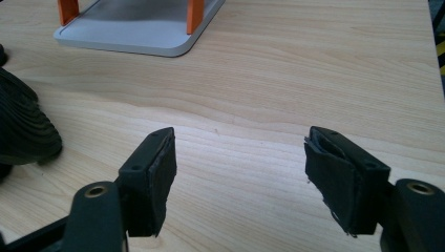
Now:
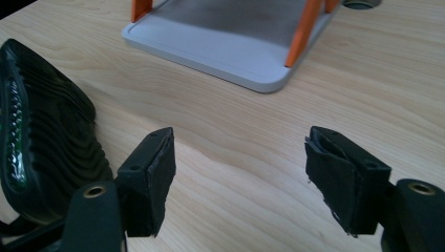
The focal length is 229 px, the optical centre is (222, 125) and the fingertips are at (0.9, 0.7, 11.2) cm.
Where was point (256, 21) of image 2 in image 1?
[165, 9]
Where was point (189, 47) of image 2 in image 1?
[113, 36]
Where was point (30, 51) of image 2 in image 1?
out of view
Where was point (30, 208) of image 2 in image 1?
out of view
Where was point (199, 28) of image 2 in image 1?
[122, 22]
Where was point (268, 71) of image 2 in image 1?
[174, 39]
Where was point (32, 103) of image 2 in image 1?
out of view
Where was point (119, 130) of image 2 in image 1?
[61, 105]
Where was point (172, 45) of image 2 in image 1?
[100, 37]
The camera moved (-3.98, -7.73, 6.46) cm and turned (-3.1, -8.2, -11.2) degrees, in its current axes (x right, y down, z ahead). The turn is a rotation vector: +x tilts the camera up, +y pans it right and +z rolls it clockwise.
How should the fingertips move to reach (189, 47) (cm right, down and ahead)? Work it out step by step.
Same point in image 1: (113, 36)
Lens distortion: small
With the camera's turn undone = (113, 36) rotated by (3.1, 8.2, 11.2) degrees = (168, 10)
Parallax in y = 10 - 47 = -37 px
Pixels from centre = 10 - 125 = -115 px
Depth = (focal length * move down - pixels from centre * move ahead) / parallax = (229 * (-7.73) - (-115) * 6.46) / (-37) = (-1770.17 - (-742.9)) / (-37) = -1027.27 / (-37) = 27.8 cm
Right of the camera = (x - centre x) * depth / focal length = (189 - 222) * 27.8 / 229 = -4.0 cm
Down from the camera = (y - centre y) * depth / focal length = (47 - 125) * 27.8 / 229 = -9.5 cm
From the fingertips = (right, down, depth) - fingertips = (-4.0, -9.5, 27.8) - (0.9, 0.7, 11.2) = (-4.9, -10.2, 16.6) cm
Between the fingers? no
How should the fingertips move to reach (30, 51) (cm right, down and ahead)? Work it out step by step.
Same point in image 1: out of view, so can't triangulate
Depth ≈ 19.3 cm
Right of the camera = (x - centre x) * depth / focal length = (30 - 222) * 19.3 / 229 = -16.2 cm
Down from the camera = (y - centre y) * depth / focal length = (51 - 125) * 19.3 / 229 = -6.2 cm
From the fingertips = (right, down, depth) - fingertips = (-16.2, -6.2, 19.3) - (0.9, 0.7, 11.2) = (-17.1, -6.9, 8.1) cm
Between the fingers? no
